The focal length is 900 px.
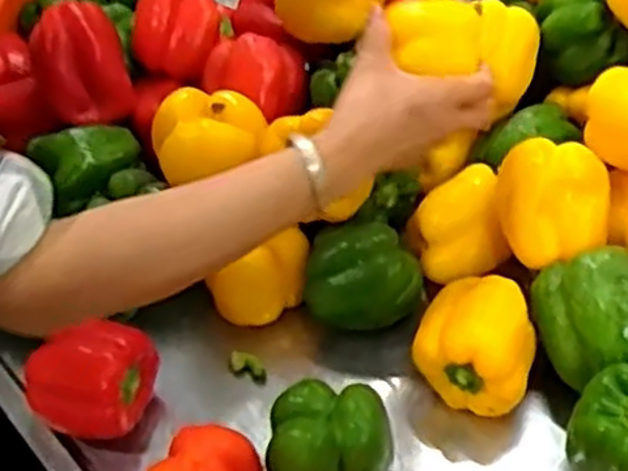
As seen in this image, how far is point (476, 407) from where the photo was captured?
692mm

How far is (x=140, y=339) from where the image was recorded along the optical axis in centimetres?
71.9

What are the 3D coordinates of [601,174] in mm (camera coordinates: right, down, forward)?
(230, -49, 709)

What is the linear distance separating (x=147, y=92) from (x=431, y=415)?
1.359 feet

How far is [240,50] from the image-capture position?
818 millimetres

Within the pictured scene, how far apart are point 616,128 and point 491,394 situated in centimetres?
23.5

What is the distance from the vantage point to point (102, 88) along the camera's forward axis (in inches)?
34.44

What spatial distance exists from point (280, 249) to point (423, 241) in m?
0.136

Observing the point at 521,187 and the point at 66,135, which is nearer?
the point at 521,187

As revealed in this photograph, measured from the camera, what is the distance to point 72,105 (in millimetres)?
871

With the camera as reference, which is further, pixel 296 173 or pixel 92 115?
pixel 92 115

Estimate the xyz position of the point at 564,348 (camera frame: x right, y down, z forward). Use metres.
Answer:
(0.191, 0.086, 0.674)

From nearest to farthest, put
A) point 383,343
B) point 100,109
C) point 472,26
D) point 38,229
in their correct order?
point 38,229 < point 472,26 < point 383,343 < point 100,109

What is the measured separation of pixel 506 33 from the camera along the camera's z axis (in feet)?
2.630

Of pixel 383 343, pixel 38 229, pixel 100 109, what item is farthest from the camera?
pixel 100 109

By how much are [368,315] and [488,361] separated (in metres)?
0.130

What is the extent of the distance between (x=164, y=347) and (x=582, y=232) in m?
0.386

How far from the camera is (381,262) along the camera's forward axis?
2.403 ft

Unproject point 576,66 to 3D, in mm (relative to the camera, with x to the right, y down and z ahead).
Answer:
(248, -160, 838)

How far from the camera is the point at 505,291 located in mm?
688

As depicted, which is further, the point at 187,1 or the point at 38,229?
the point at 187,1

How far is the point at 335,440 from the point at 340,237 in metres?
0.184

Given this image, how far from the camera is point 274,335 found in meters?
0.811
